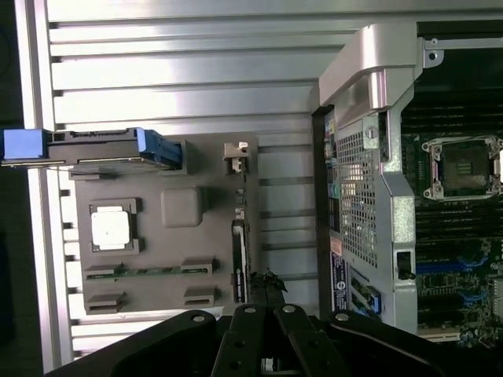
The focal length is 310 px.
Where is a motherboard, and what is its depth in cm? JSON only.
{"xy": [453, 131], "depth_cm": 36.2}
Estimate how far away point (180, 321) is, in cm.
9.8
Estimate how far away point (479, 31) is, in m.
0.211
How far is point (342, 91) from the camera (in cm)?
26.9
